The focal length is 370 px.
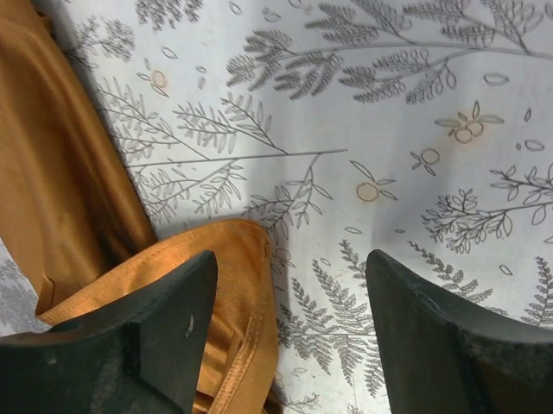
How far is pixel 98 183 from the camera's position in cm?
20.9

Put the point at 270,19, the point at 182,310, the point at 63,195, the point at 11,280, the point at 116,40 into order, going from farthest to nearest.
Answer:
the point at 11,280, the point at 63,195, the point at 116,40, the point at 270,19, the point at 182,310

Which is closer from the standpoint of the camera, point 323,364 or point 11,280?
point 323,364

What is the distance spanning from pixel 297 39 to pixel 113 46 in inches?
3.78

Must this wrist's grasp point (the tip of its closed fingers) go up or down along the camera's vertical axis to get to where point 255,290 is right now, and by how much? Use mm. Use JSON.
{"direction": "down", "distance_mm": 22}

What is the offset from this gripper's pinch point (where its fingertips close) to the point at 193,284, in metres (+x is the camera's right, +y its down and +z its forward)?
(-0.032, 0.004, -0.032)

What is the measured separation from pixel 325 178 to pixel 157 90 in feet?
0.294

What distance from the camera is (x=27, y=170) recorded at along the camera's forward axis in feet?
0.625

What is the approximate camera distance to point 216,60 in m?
0.154

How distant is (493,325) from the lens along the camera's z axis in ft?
0.234

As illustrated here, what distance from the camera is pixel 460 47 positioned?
0.110m

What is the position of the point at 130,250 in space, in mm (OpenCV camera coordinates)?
(-84, 25, 220)

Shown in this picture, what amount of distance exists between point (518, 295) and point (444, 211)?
0.041 meters

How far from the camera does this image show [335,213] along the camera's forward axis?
6.12 inches

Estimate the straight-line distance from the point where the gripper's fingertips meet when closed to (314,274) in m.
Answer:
0.031

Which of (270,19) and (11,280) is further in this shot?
(11,280)

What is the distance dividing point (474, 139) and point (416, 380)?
7.7 cm

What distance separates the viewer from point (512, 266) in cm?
12.8

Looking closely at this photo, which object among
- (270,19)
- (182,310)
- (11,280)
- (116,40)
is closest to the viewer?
(182,310)

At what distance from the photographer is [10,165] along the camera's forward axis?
247mm

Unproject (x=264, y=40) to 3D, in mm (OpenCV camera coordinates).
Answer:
(-4, -62, 140)

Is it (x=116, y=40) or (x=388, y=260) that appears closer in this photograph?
(x=388, y=260)

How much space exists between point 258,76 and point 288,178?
43mm

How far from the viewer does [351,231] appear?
0.510ft

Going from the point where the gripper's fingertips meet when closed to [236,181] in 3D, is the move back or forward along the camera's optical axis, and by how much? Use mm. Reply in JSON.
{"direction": "forward", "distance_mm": 26}

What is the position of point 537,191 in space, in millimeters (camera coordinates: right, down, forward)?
(83, -5, 114)

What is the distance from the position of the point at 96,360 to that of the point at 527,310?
14.1 cm
